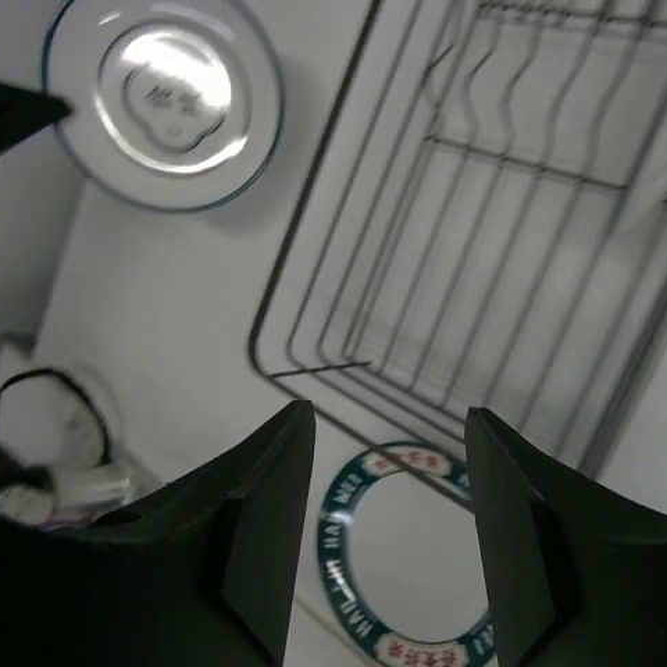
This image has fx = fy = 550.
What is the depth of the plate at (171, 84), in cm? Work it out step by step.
Actual size ≈ 16.0 cm
Opposite edges: (74, 105), (282, 105)
Apparent size = 282 - 74 = 208 px
Depth = focal length · actual size / apparent size = 550 · 16.0 / 208 = 42.3 cm
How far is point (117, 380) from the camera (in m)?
0.632
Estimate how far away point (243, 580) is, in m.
0.082
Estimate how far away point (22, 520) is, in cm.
51.5
